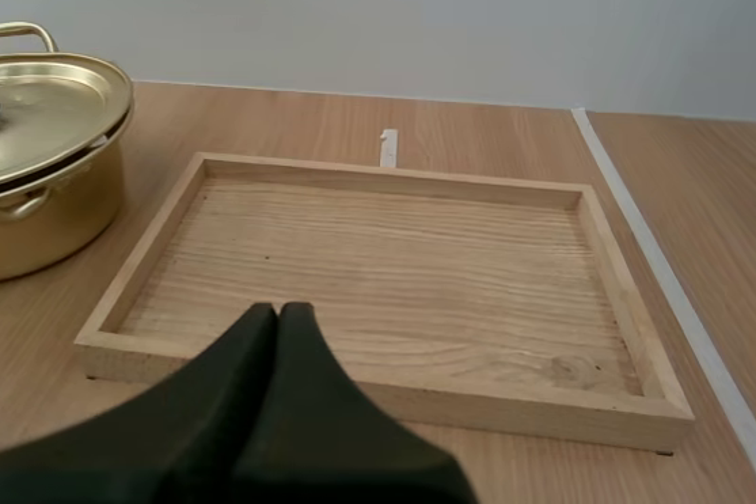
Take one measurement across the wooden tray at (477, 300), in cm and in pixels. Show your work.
Real size ≈ 25.6 cm
Edge pixels: (128, 258), (650, 321)
Apparent size = √((650 − 128)² + (321 − 258)²) = 526 px
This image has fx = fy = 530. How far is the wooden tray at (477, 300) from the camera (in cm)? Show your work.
Distance from the camera = focal length × real size ÷ apparent size = 530 × 25.6 ÷ 526 = 25.8 cm
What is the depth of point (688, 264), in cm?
30.7
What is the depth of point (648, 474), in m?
0.210
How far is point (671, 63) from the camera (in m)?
0.428
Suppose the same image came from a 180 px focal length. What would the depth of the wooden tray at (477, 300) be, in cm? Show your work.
Distance from the camera = focal length × real size ÷ apparent size = 180 × 25.6 ÷ 526 = 8.8 cm
